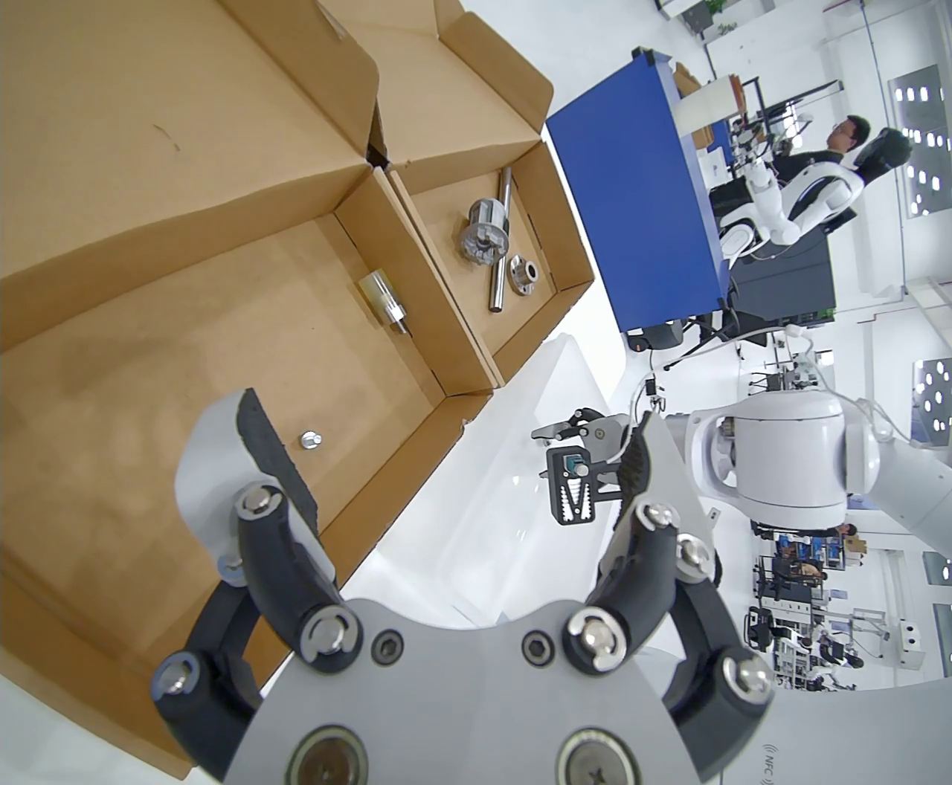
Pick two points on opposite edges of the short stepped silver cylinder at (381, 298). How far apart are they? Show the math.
True size ≈ 5.9 cm
Endpoints: (368, 274), (402, 333)
Size in pixels = √((402 − 368)² + (333 − 274)²) = 68 px
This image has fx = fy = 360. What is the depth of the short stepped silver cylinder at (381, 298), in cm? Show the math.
Distance from the camera = focal length × true size ÷ size in pixels = 360 × 5.9 ÷ 68 = 31.2 cm
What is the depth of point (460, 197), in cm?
43.5
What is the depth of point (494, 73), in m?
0.454
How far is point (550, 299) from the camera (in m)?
0.561
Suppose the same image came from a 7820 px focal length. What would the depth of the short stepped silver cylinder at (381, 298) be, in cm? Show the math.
Distance from the camera = focal length × true size ÷ size in pixels = 7820 × 5.9 ÷ 68 = 678.5 cm
